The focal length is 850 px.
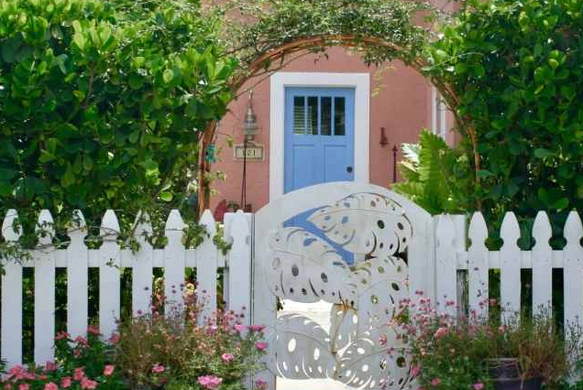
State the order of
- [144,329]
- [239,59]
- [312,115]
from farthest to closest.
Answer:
[312,115], [239,59], [144,329]

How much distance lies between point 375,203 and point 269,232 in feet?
2.12

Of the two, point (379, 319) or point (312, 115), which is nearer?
point (379, 319)

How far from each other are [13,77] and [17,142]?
16.8 inches

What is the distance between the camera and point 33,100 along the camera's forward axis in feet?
15.5

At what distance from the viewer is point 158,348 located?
14.7ft

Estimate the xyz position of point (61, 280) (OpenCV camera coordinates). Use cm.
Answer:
(-141, 53, 535)

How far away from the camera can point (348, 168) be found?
11097mm

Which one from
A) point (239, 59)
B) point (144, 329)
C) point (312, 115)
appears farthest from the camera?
point (312, 115)

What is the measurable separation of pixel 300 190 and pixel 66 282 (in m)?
1.50

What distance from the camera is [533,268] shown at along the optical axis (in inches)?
190

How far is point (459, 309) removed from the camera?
16.0 ft

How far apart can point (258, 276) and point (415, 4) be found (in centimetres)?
197

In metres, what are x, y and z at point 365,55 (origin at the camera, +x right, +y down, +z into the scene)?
(0.49, -0.92, 5.56)

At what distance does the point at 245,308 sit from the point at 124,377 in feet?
2.49

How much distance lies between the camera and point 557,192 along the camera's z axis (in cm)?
493

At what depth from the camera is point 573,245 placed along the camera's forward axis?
188 inches

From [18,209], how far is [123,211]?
0.57 metres

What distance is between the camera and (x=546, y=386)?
181 inches

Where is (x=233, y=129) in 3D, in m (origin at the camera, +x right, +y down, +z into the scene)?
(-0.73, -0.83, 10.77)

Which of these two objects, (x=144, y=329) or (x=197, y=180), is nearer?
(x=144, y=329)

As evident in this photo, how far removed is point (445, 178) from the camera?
23.1ft
